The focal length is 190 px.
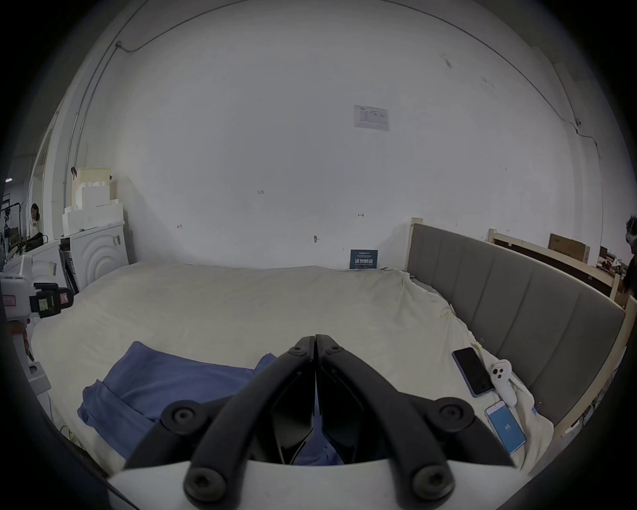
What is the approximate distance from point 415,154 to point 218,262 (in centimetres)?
150.0

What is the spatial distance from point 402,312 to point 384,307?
7.4 centimetres

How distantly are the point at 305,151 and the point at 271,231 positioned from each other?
0.529 meters

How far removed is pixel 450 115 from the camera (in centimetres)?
89.7

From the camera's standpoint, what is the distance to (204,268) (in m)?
1.044

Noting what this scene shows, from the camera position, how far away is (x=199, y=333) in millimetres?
489

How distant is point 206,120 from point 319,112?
77.1cm

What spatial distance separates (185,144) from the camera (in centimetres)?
95.7

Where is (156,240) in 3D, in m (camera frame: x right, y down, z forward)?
(-1.303, -0.122, 1.140)

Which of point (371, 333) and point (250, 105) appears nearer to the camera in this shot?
point (371, 333)

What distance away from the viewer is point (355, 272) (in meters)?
1.078

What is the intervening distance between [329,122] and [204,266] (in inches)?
47.47

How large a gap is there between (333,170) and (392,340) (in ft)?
3.082

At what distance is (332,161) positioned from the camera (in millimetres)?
1025

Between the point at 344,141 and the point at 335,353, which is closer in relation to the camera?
the point at 335,353

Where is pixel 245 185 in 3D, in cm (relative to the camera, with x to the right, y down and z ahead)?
(-45.1, -43.2, 105.2)

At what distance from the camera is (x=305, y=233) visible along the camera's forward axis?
1.137 metres

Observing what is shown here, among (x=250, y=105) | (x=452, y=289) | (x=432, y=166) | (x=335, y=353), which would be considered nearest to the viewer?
(x=335, y=353)

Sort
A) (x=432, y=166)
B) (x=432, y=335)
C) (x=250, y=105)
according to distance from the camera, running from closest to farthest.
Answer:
1. (x=432, y=335)
2. (x=250, y=105)
3. (x=432, y=166)

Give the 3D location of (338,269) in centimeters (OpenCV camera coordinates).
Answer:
(11.6, 8.3, 111.2)

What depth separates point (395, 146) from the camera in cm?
99.4

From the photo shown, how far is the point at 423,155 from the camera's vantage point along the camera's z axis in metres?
1.003
